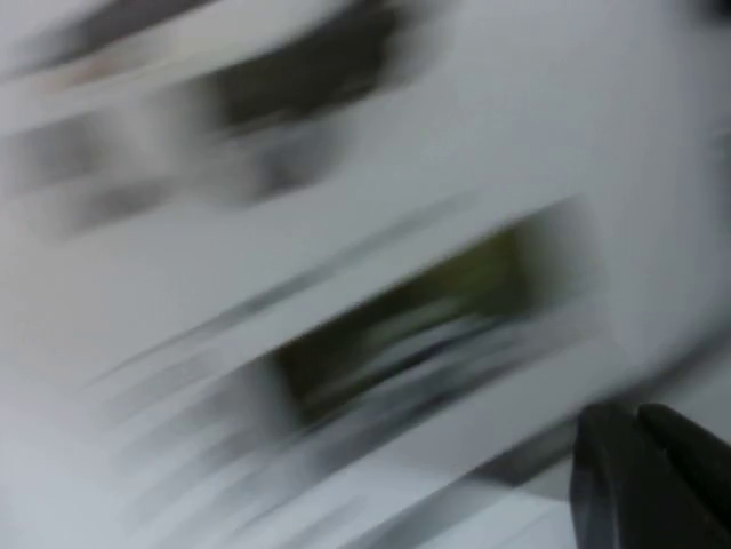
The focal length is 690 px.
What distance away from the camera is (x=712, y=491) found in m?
0.087

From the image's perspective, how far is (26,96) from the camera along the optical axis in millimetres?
149

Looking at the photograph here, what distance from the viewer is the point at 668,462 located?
3.61 inches

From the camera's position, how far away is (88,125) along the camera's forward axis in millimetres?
155

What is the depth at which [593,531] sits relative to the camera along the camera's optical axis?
4.02 inches

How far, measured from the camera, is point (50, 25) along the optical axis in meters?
0.154

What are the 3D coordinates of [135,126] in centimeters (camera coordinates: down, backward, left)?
(-3.6, -15.8, 5.1)

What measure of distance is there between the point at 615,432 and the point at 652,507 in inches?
0.79

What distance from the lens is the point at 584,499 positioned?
10.8 centimetres

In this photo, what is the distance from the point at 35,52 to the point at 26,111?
1.4 centimetres

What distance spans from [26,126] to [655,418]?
0.442ft

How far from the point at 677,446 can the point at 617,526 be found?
0.076ft

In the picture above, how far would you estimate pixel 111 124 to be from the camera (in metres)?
0.157

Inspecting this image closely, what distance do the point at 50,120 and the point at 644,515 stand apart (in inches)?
5.42

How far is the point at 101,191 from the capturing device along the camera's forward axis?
15.2 centimetres

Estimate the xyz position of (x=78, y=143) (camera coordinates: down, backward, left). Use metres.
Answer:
(-0.031, -0.153, 0.062)

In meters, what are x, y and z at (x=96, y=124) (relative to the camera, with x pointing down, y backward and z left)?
(-0.036, -0.155, 0.059)
